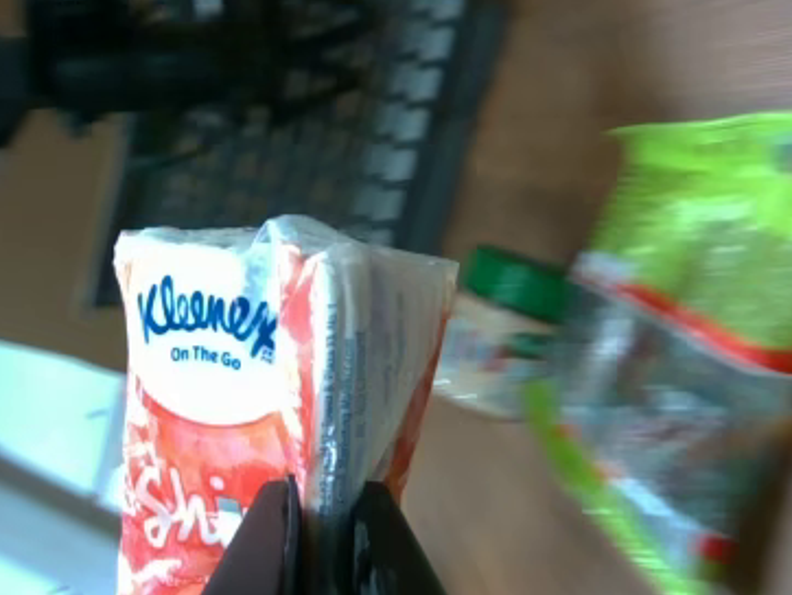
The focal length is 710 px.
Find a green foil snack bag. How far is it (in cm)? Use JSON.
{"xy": [666, 412], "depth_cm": 27.2}
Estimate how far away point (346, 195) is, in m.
0.62
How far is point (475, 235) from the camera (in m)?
0.55
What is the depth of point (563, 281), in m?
0.37
